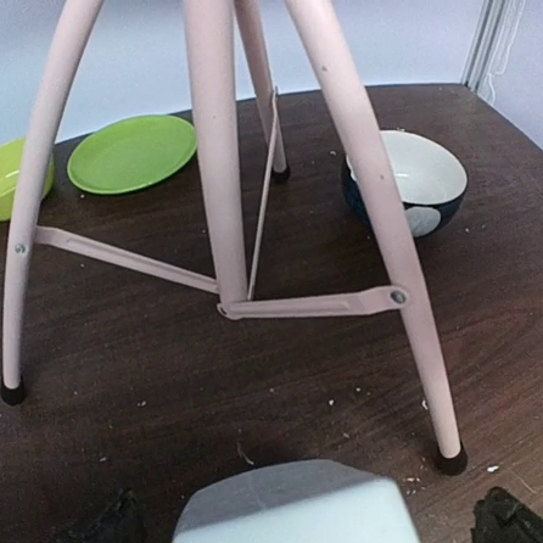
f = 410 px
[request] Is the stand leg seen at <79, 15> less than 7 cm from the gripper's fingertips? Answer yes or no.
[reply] No
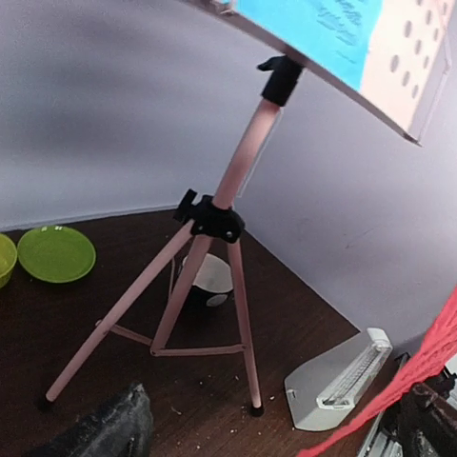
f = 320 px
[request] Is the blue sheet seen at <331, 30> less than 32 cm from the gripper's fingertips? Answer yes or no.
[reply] Yes
